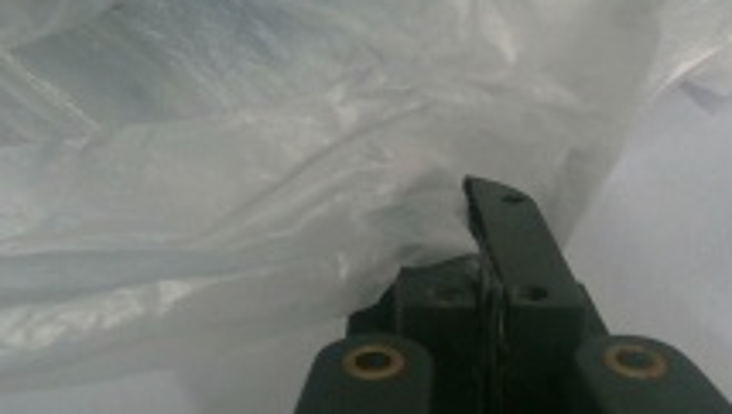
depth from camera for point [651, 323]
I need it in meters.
0.105

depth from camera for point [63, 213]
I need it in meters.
0.105

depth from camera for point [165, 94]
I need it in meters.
0.120

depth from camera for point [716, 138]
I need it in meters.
0.119

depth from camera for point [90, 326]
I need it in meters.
0.096

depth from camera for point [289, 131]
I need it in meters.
0.110

